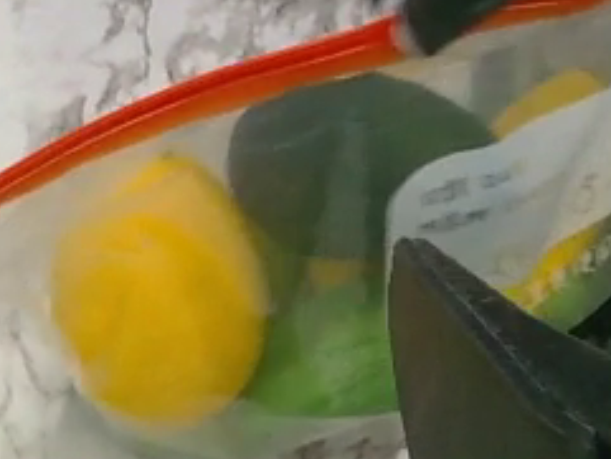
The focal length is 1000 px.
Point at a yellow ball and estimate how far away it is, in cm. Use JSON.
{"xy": [160, 303], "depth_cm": 27.9}
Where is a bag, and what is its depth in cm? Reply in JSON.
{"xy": [199, 242], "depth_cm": 28.3}
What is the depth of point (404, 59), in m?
0.213
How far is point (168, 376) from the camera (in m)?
0.283
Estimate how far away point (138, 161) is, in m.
0.297
